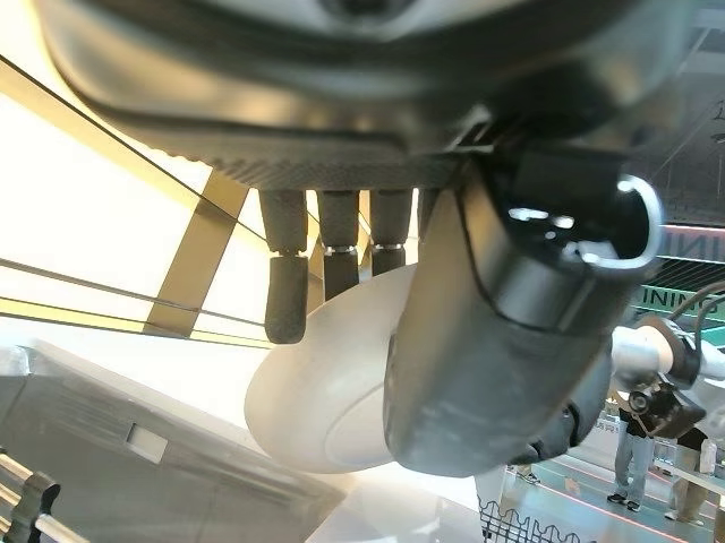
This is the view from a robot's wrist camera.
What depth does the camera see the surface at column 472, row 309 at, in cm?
6.6 centimeters.
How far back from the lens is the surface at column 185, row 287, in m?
0.809 meters.
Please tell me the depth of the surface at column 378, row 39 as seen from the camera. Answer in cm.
4.2 centimeters.
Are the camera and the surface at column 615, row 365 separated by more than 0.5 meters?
Nope.
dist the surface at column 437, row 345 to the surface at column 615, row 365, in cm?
25.5 centimeters.
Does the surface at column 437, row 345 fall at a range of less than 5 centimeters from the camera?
Nope.
